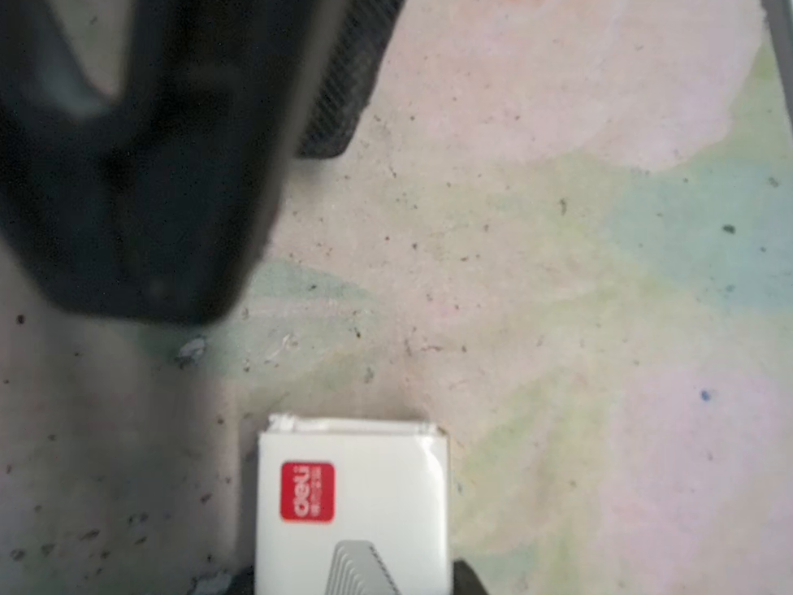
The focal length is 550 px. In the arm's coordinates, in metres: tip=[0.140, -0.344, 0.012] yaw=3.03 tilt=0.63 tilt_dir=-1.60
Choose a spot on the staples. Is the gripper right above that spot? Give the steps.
Staples: at (352, 553)
Spot straight below the gripper: (344, 592)
Error right in the picture ≈ 0.002 m
Error up in the picture ≈ 0.009 m
Picture right, in the arm's axes = (cos(yaw), sin(yaw)) = (cos(3.03), sin(3.03)) = (-0.994, 0.111)
Picture up, in the arm's axes = (-sin(yaw), cos(yaw)) = (-0.111, -0.994)
Move = error right × picture right + error up × picture up = 0.002 × (-0.994, 0.111) + 0.009 × (-0.111, -0.994) = (-0.003, -0.009) m
Target = tip + move = (0.140, -0.344) + (-0.003, -0.009) = (0.137, -0.353) m
Length of the move = √((-0.003)² + (-0.009)²) = 0.009 m
Lined up (within 0.02 m)? 0.009 < 0.02, so yes
